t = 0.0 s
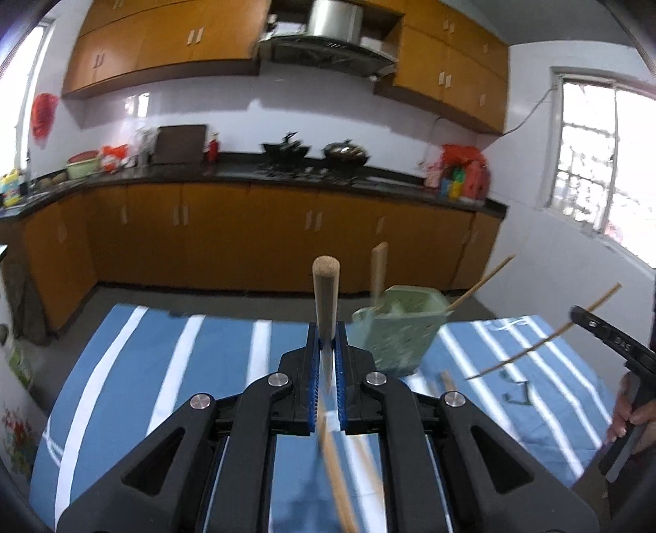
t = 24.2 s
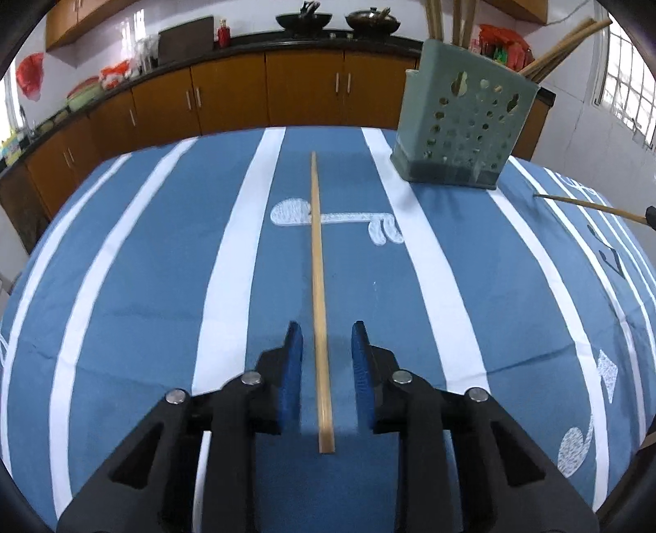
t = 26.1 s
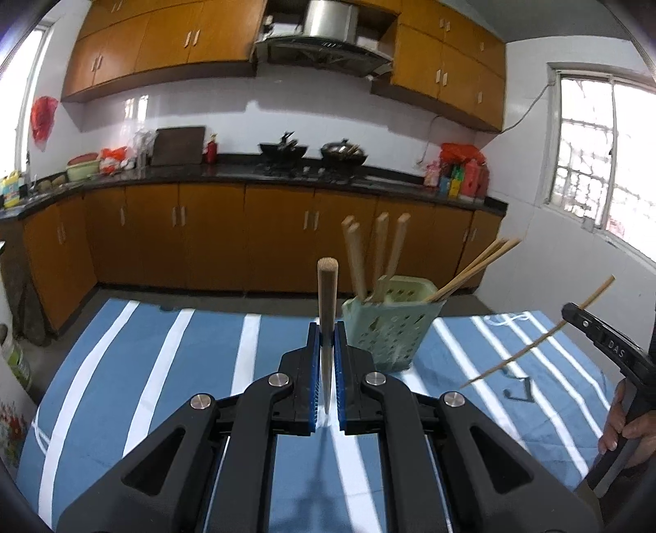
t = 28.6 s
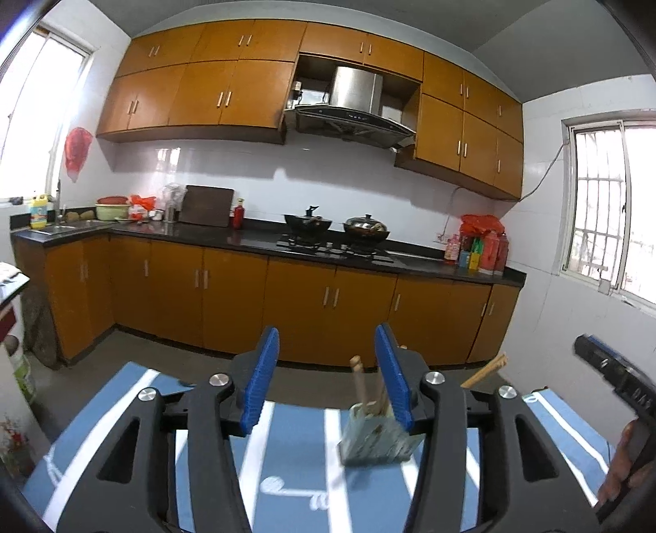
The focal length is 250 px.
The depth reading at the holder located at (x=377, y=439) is 1.0 ft.
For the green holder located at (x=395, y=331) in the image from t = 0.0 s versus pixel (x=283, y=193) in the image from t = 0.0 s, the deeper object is pixel (x=283, y=193) in the image from t = 0.0 s.
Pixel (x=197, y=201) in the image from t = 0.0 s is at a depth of 4.0 ft.
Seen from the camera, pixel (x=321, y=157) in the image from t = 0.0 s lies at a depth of 5.8 ft.
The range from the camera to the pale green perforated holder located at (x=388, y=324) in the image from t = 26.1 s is 1.1 ft.
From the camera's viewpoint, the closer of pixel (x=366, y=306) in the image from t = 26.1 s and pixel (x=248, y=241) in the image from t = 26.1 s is pixel (x=366, y=306) in the image from t = 26.1 s.
